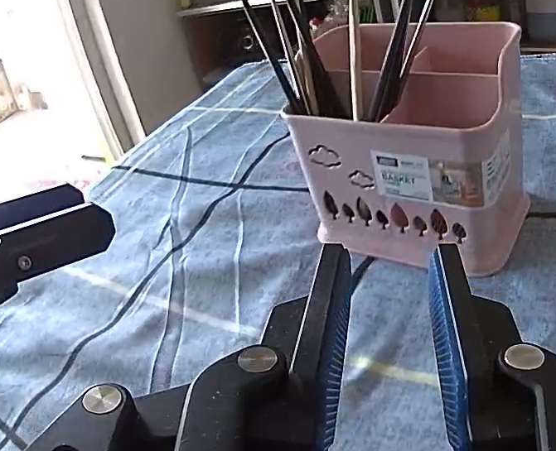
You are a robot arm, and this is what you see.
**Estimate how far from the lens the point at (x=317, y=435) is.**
2.9in

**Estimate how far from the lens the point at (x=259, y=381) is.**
3.1in

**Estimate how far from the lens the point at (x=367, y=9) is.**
52.9in

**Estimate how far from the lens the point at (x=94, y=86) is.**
58.9in

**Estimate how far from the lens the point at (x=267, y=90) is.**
26.7in

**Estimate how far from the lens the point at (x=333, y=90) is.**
13.9in

